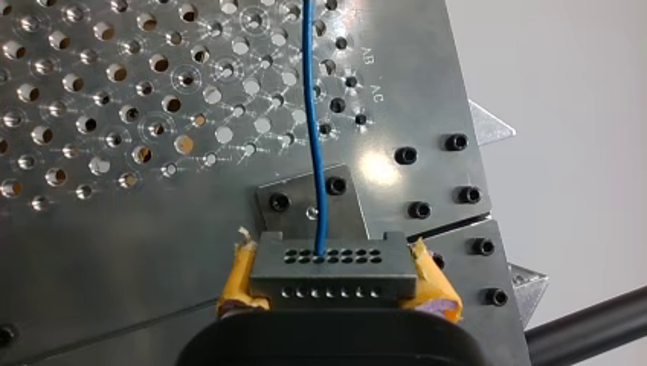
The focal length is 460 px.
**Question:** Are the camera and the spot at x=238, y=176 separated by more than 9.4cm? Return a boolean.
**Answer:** true

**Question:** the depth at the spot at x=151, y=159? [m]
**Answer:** 0.224m

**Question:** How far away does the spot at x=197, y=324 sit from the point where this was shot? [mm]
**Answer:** 231mm

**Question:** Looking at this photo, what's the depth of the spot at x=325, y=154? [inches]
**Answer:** 9.4in

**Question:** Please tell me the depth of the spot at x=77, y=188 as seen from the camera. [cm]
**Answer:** 21.8cm

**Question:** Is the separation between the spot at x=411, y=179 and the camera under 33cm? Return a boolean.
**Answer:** true

